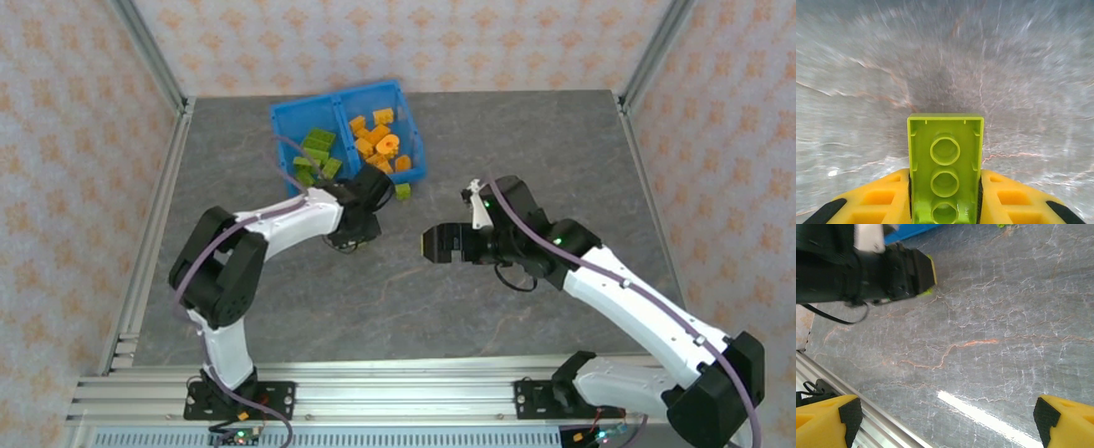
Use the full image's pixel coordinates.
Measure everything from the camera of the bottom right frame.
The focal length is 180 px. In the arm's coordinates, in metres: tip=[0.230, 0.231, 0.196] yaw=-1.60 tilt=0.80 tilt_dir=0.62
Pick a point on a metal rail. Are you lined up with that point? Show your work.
Metal rail: at (875, 424)
Spot straight below the gripper: (1018, 378)
Error right in the image ≈ -0.286 m
Error up in the image ≈ -0.107 m
Image right, in the arm's axes = (cos(yaw), sin(yaw)) = (cos(-1.60), sin(-1.60)) = (-0.029, -1.000)
Image up, in the arm's axes = (-sin(yaw), cos(yaw)) = (1.000, -0.029)
Move = error right · image right + error up · image up = -0.286 · (-0.029, -1.000) + (-0.107) · (1.000, -0.029) = (-0.099, 0.289) m
New position = tip + move = (0.230, 0.231) + (-0.099, 0.289) = (0.131, 0.520) m
Length of the move = √((-0.099)² + 0.289²) = 0.305 m
Lined up (within 0.02 m)? 0.305 ≥ 0.02, so no
